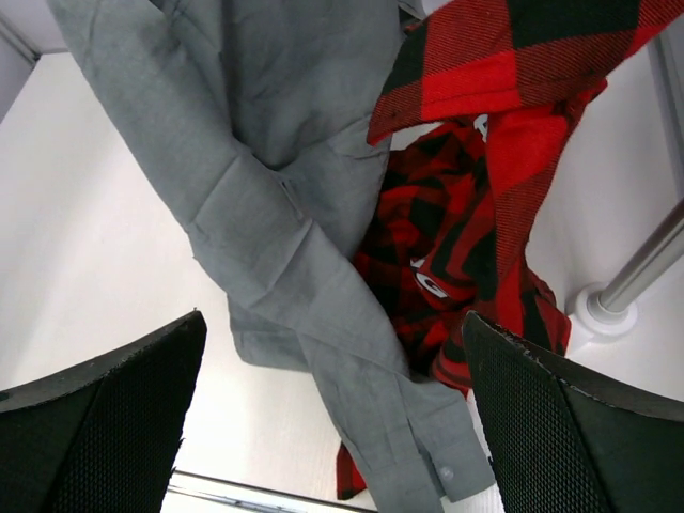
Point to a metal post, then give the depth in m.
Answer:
(639, 277), 0.333 m

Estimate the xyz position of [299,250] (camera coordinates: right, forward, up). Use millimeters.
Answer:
(-38, 377, 8)

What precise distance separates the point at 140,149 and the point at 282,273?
0.494 feet

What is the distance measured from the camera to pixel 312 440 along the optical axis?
0.440 metres

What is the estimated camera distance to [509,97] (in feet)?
0.473

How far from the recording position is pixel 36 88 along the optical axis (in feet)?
2.723

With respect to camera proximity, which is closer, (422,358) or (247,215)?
(247,215)

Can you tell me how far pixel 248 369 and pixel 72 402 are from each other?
43.1 centimetres

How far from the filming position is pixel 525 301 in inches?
7.34

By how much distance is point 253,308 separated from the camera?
15.17 inches

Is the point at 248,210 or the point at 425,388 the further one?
the point at 425,388

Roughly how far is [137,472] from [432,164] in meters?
0.479

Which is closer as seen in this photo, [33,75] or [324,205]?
[324,205]

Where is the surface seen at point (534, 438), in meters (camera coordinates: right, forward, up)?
(0.044, 0.094, -0.040)

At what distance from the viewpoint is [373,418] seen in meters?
0.403

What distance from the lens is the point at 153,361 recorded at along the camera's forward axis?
0.106 metres

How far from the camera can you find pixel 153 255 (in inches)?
23.15

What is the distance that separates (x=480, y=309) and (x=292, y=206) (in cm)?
21.7
